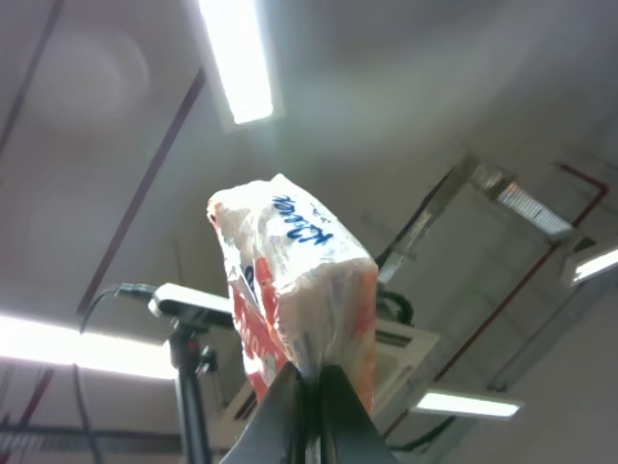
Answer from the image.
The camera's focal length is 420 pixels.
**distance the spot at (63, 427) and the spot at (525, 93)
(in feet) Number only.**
11.1

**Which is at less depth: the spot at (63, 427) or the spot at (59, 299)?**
spot at (59, 299)

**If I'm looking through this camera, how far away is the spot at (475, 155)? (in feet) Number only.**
8.7

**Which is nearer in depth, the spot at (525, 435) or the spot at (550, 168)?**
spot at (550, 168)

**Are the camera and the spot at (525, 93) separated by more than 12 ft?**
no

